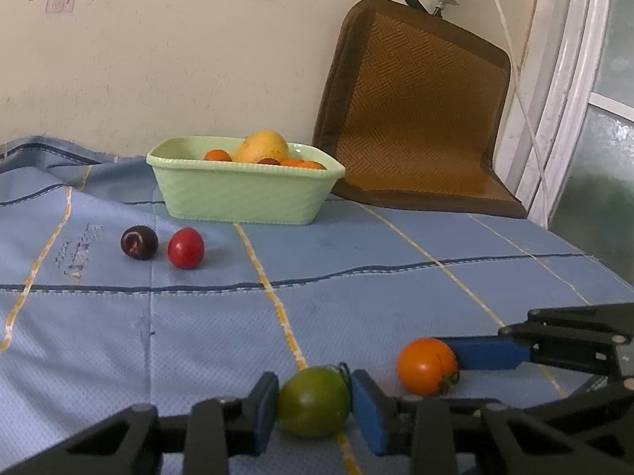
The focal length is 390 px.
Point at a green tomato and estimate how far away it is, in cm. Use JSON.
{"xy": [314, 402], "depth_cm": 14.5}
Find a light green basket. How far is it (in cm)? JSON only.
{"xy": [238, 195], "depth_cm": 30.6}
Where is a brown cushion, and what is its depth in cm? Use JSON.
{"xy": [414, 107], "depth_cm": 52.5}
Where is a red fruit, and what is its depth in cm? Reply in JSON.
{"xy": [186, 248], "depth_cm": 23.6}
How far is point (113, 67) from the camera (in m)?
0.341
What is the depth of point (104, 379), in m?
0.153
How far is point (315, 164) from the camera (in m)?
0.367
